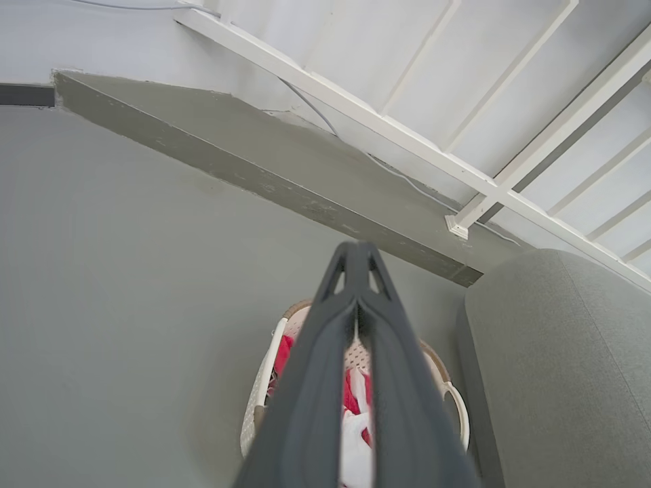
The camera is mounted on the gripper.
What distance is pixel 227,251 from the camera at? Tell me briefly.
Close to 640 mm.
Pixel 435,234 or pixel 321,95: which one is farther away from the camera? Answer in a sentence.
Pixel 435,234, it's more distant.
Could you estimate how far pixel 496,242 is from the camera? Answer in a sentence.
The depth is 1073 mm.
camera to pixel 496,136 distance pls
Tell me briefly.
Somewhere near 1022 mm.
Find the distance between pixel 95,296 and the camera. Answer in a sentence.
I'd say 484 mm.
